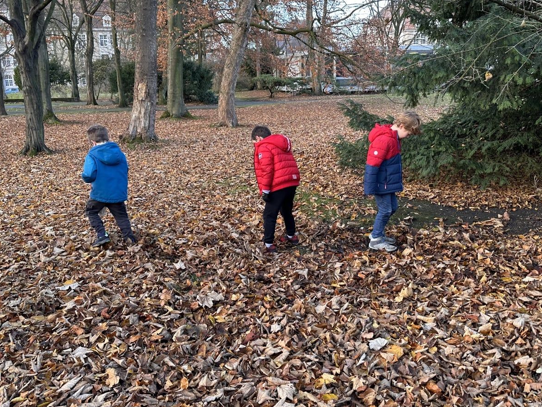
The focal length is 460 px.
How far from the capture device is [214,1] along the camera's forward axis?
1827 centimetres

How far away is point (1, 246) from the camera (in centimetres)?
550

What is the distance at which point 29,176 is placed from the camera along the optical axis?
30.0 feet

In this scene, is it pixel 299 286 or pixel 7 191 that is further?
pixel 7 191

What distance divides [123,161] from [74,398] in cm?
268

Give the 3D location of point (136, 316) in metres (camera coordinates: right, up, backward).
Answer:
(-1.14, -0.96, -3.94)

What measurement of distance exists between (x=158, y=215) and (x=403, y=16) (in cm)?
490

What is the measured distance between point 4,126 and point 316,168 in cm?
1351

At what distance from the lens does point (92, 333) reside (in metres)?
3.75

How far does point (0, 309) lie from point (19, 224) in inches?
99.1

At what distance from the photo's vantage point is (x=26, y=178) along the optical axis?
8.96 metres

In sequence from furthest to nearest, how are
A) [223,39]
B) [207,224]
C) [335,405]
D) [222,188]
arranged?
[223,39]
[222,188]
[207,224]
[335,405]

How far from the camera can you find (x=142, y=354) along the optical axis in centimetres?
351

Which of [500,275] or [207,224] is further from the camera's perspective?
[207,224]

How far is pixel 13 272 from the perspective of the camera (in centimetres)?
479

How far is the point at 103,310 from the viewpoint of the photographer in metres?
4.03

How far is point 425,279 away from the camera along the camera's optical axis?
4400mm

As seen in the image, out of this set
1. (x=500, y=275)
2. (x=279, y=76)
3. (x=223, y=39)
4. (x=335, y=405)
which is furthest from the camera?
(x=279, y=76)

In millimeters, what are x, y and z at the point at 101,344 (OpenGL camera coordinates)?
(-1308, -1088, -3618)

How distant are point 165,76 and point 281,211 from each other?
821 inches

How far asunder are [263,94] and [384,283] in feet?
93.2

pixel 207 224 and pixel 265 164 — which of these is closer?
pixel 265 164

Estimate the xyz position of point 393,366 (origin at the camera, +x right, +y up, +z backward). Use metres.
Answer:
(0.86, -1.13, -3.25)
